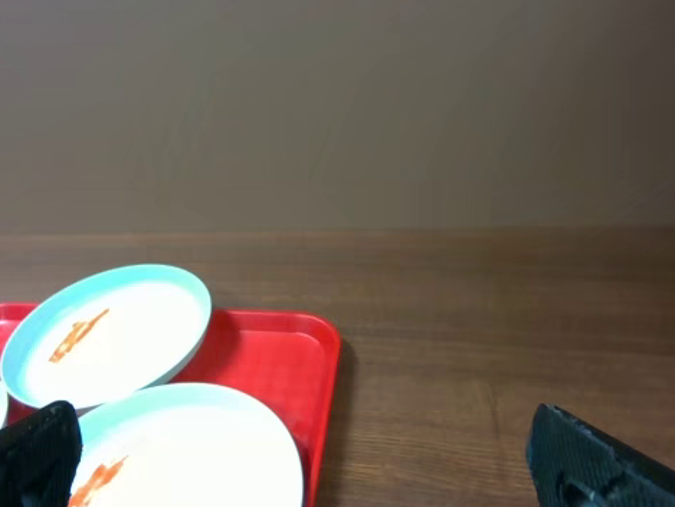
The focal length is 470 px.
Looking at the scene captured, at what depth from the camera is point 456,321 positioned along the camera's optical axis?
1.435 feet

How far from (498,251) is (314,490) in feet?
1.216

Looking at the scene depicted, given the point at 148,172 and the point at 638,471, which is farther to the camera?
the point at 148,172

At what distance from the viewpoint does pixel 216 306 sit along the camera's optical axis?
0.483 metres

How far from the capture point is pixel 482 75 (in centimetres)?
52.1

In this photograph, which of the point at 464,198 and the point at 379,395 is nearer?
the point at 379,395

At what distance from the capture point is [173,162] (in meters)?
0.603

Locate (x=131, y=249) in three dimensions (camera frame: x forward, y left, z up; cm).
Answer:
(61.6, 28.0, 0.5)

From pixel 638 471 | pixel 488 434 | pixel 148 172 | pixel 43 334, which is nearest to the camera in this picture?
pixel 638 471

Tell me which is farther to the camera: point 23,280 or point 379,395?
point 23,280

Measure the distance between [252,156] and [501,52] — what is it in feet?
1.010

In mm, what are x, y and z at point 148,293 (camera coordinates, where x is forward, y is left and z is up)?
(468, 194, -41)

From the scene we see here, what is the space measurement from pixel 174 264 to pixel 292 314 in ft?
0.720

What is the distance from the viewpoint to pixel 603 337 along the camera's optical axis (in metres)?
0.406

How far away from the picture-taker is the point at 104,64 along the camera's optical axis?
0.552m

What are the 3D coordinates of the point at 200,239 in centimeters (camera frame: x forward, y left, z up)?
(63.0, 18.8, 1.9)

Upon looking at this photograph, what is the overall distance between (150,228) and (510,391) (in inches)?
20.30

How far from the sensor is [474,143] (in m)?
0.557

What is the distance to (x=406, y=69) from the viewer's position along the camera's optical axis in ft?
1.724

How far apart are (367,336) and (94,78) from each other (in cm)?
46.3

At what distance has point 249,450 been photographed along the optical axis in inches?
12.01

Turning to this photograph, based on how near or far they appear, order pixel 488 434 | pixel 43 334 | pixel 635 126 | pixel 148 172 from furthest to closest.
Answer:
pixel 148 172 > pixel 635 126 > pixel 43 334 > pixel 488 434

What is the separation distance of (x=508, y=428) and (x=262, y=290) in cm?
27.8
